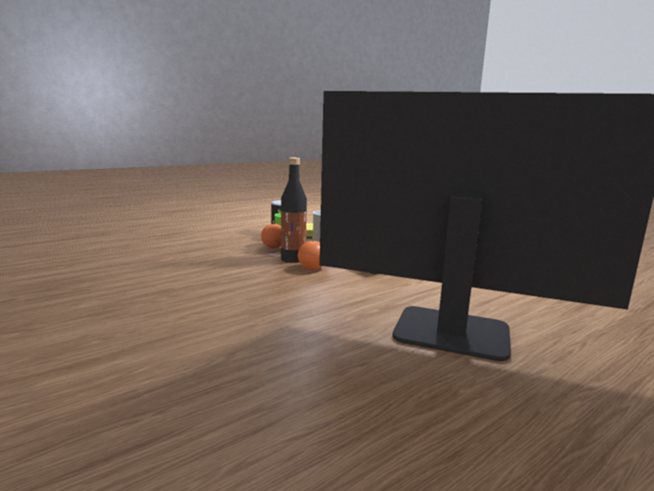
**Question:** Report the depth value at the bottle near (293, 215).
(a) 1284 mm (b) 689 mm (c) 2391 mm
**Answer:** (a)

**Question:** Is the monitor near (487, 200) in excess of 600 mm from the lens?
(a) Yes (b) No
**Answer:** (a)

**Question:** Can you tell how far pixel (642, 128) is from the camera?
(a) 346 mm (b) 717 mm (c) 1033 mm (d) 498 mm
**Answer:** (b)

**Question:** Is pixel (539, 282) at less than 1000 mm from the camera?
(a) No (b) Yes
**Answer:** (b)

